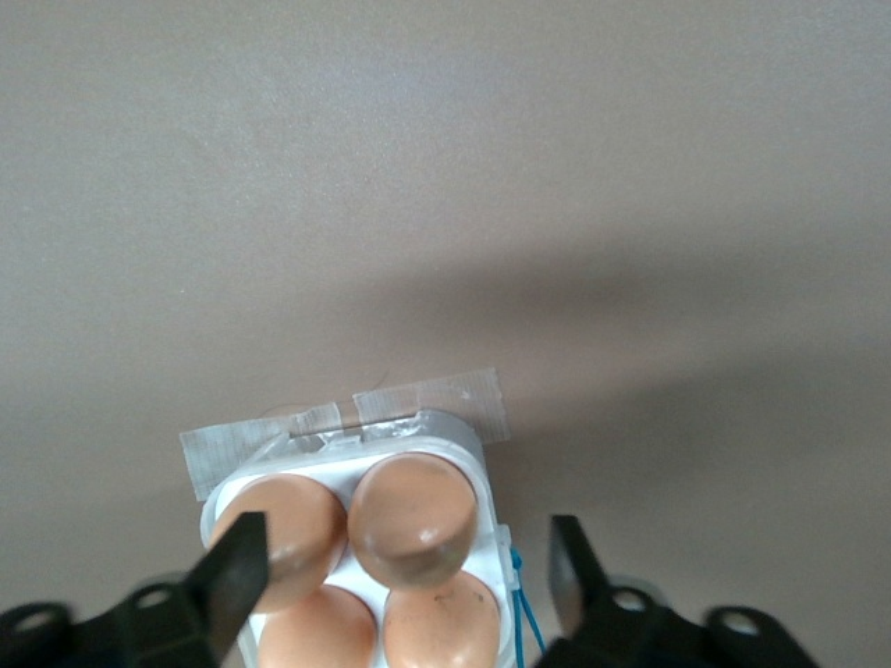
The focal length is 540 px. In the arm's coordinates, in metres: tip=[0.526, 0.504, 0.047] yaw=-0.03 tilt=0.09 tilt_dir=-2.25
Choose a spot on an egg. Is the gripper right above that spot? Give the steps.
Egg: at (412, 518)
Spot straight below the gripper: (414, 525)
Offset right in the image ≈ -0.001 m
Offset up in the image ≈ 0.001 m
Image right, in the arm's axes = (cos(yaw), sin(yaw)) = (cos(-0.03), sin(-0.03)) = (1.000, -0.030)
Image up, in the arm's axes = (-sin(yaw), cos(yaw)) = (0.030, 1.000)
Move = offset right × image right + offset up × image up = -0.001 × (1.000, -0.030) + 0.001 × (0.030, 1.000) = (-0.001, 0.001) m
New position = tip + move = (0.526, 0.504) + (-0.001, 0.001) = (0.525, 0.505) m
Distance to move = √((-0.001)² + 0.001²) = 0.001 m
Lined up (within 0.02 m)? 0.001 < 0.02, so yes
